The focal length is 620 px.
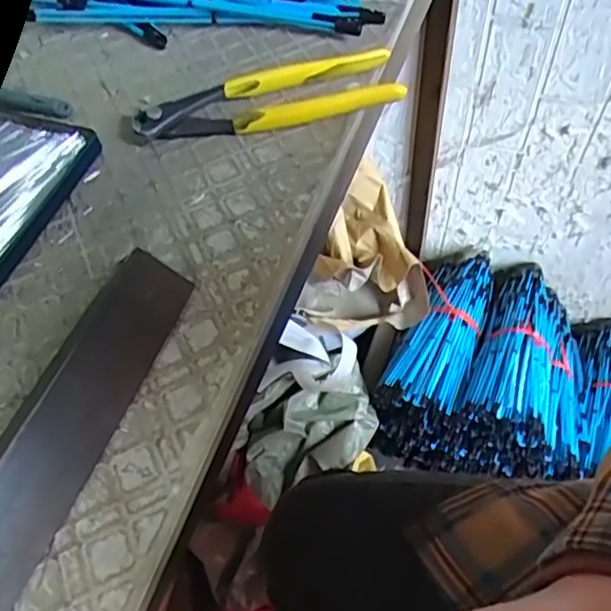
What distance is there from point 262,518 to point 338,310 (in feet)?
1.095

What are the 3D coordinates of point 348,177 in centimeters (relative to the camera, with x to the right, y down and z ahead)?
(2.9, -8.6, 41.4)

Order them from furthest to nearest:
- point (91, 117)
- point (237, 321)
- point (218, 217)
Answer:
point (91, 117) > point (218, 217) > point (237, 321)

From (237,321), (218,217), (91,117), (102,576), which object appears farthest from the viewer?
(91,117)

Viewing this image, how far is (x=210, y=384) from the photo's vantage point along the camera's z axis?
0.294m

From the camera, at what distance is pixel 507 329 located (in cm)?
94.8

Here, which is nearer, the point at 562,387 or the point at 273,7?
the point at 273,7

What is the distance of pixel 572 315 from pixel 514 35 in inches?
21.26

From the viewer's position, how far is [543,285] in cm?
105.0

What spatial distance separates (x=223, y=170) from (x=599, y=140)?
62.7 centimetres

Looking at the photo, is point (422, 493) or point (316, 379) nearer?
point (422, 493)

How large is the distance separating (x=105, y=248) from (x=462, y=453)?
74.7 cm

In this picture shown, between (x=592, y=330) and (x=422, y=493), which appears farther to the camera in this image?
(x=592, y=330)

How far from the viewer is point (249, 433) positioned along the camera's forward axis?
3.035 ft

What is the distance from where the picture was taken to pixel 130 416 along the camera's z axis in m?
0.287

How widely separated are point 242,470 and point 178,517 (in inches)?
26.74

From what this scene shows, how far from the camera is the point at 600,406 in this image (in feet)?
3.172

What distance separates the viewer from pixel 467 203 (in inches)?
38.85

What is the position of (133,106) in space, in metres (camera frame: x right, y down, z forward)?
(-0.113, -0.131, 0.407)

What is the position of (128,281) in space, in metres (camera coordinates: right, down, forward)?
(-0.085, -0.012, 0.297)

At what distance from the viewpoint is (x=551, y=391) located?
94.3 centimetres

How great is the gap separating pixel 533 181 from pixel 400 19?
1.718 feet

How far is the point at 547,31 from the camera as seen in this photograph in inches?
28.42
